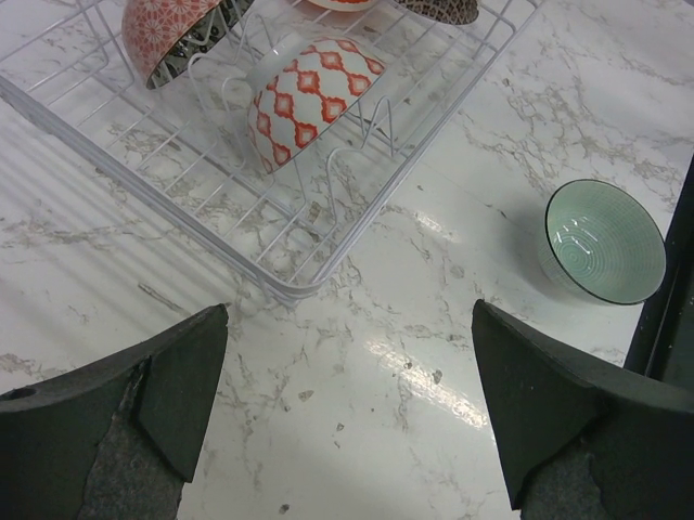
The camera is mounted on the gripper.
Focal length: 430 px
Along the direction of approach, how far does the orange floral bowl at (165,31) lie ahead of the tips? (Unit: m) Along the gripper's pointing direction, the orange floral bowl at (165,31) lies ahead of the fingertips by 0.209 m.
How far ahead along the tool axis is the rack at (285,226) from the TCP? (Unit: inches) Moving straight along its axis, the tool tip reaches the level of the rack at (285,226) after 5.9 in.
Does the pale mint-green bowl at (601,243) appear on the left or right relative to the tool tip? To bring the tool in line with the pale mint-green bowl at (601,243), nudge it right.
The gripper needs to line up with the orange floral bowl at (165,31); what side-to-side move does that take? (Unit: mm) With respect to the gripper tips, the lateral displacement of the orange floral bowl at (165,31) is 120 mm left.
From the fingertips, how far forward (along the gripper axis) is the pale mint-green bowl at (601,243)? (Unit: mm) In the gripper's forward direction, the gap from the tips to the pale mint-green bowl at (601,243) measures 178 mm.
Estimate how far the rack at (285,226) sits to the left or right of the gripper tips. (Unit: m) The horizontal offset in the image from the tool tip to the rack at (285,226) is 0.050 m left.
